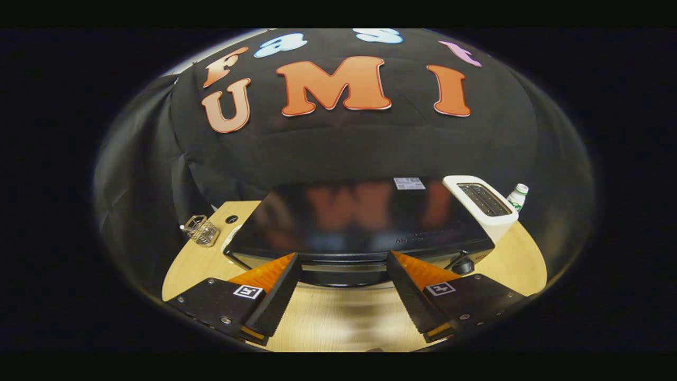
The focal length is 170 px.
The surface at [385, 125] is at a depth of 44.5 centimetres.
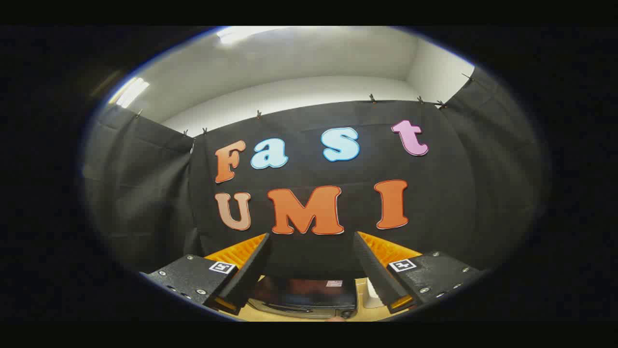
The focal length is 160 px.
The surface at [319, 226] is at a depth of 74.3 centimetres.
